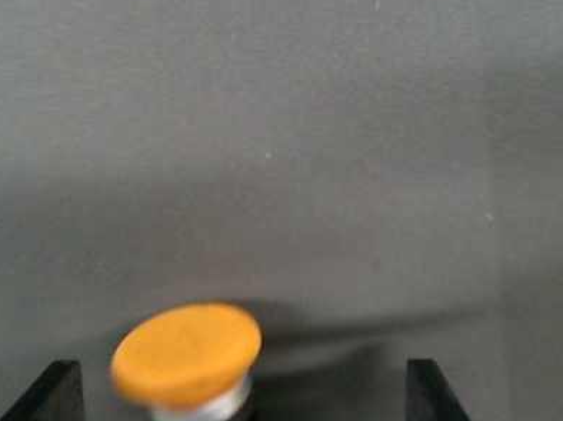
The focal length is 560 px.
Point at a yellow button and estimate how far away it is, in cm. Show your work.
Pixel: (190, 353)
Opposite edges: (119, 390), (254, 322)
Size in the image = sqrt((254 - 119)**2 + (390 - 322)**2) = 151 px
True size ~ 4.0 cm
Distance = focal length * true size / size in the image = 560 * 4.0 / 151 = 14.8 cm
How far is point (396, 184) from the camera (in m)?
0.154
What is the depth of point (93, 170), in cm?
15.4
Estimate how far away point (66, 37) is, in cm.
14.6
